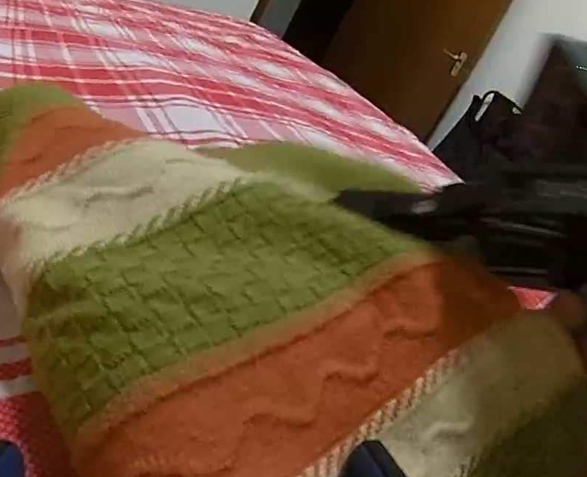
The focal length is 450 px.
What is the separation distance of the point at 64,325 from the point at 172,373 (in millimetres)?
32

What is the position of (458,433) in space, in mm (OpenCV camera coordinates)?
(55, 57, 126)

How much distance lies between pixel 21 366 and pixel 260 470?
89 millimetres

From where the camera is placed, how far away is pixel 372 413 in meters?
0.11

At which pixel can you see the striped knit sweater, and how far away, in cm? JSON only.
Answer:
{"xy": [233, 300], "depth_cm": 11.6}

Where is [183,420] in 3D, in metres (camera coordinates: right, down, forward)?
(-0.024, 0.040, 0.092)

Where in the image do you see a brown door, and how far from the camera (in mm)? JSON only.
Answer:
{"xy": [439, 6], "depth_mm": 2315}

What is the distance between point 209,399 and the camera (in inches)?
3.80

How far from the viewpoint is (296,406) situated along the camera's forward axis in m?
0.10

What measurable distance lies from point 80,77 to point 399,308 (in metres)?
0.35

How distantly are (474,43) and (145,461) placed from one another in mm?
2655

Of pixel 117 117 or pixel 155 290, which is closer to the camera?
pixel 155 290

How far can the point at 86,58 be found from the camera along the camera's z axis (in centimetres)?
39.9

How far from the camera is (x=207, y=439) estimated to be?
91 mm

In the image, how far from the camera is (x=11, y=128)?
158 millimetres

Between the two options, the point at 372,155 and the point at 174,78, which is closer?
the point at 174,78

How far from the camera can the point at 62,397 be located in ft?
0.32

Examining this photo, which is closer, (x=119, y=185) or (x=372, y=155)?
(x=119, y=185)

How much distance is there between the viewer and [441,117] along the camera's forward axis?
2.42 metres
